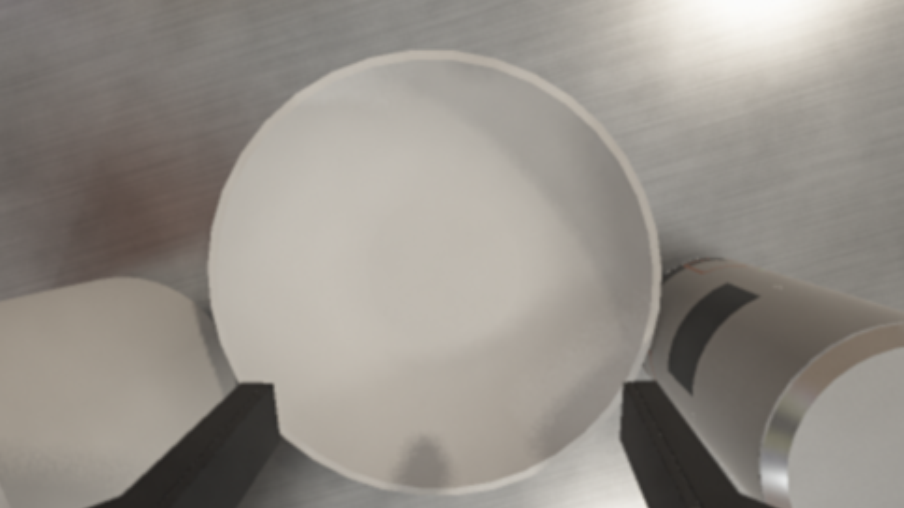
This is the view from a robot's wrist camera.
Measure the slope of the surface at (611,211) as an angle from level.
56°
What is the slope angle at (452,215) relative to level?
0°
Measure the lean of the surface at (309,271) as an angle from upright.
54°
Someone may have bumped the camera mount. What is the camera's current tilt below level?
82°
